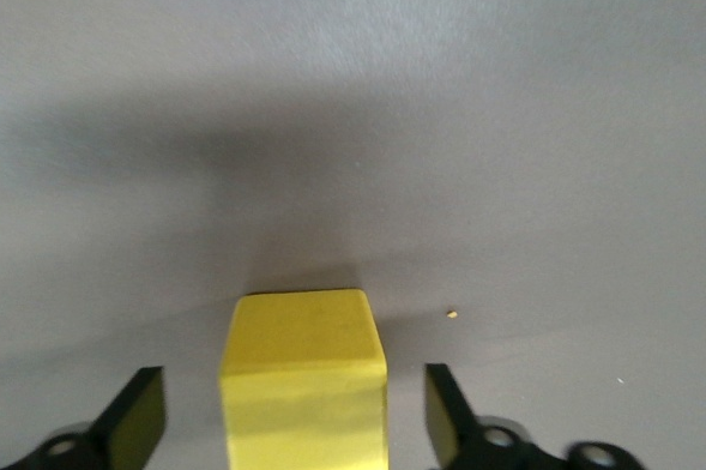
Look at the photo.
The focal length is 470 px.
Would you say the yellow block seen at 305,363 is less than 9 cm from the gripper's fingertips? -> yes
